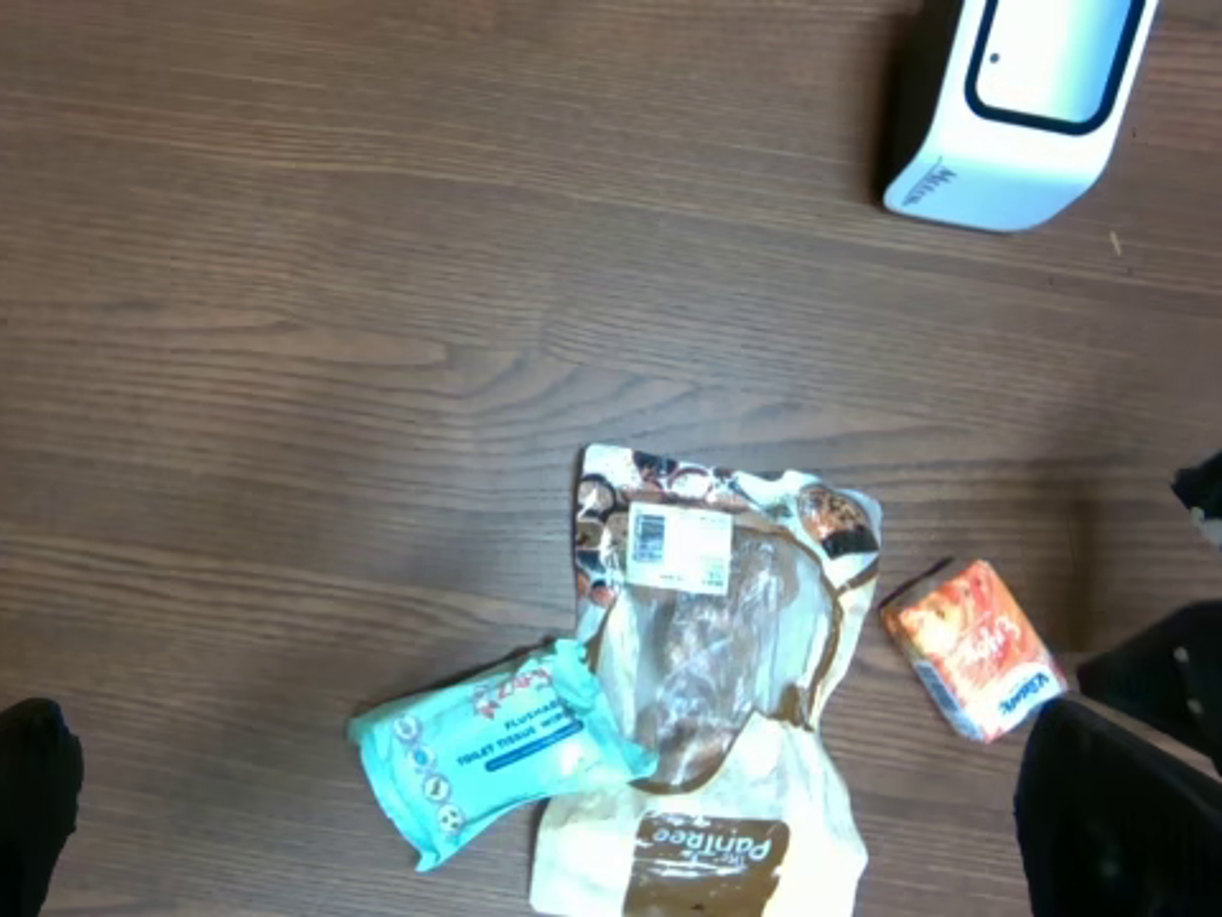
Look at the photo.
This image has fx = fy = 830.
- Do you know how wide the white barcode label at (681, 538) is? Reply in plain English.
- The span of the white barcode label at (681, 538) from edge to edge is 4.9 cm.
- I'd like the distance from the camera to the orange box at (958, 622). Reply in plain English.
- The camera sees the orange box at (958, 622) at a depth of 40.1 cm.
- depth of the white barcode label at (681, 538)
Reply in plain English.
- Along the camera's viewing axis, the white barcode label at (681, 538) is 39.9 cm out.
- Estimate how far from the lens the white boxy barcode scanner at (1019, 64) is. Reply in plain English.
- In camera coordinates, the white boxy barcode scanner at (1019, 64) has a depth of 38.1 cm.
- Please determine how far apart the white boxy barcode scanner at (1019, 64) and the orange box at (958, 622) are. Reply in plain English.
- As the crow flies, the white boxy barcode scanner at (1019, 64) to the orange box at (958, 622) is 26.4 cm.
